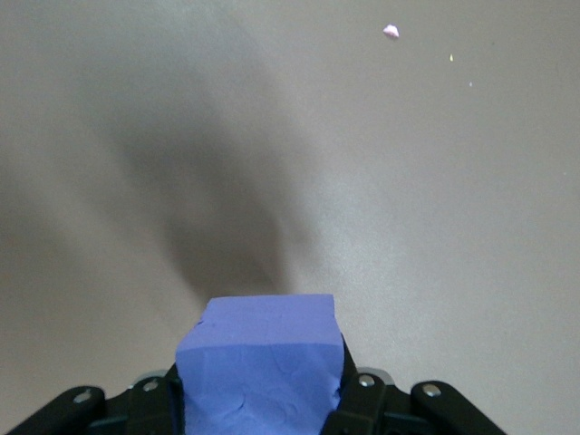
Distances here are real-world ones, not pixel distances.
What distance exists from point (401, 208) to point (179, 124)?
0.553ft

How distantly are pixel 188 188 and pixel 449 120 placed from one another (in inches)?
7.57

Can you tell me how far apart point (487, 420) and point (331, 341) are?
0.052 metres

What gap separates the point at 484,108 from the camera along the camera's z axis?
248 mm

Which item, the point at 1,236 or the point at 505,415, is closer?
the point at 1,236

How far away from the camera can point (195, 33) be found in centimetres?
23.8

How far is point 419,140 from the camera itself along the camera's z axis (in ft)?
0.817

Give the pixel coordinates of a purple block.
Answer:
(258, 358)

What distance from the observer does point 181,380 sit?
121 millimetres

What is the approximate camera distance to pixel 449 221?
256 mm

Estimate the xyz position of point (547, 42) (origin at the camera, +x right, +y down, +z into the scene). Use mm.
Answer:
(180, -125, 245)

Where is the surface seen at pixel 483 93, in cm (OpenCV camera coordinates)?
(13.6, -8.9, 24.7)

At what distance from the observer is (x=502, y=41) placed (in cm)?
24.4

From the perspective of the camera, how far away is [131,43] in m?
0.238

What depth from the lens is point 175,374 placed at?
12.2cm

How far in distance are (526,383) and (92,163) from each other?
363 millimetres
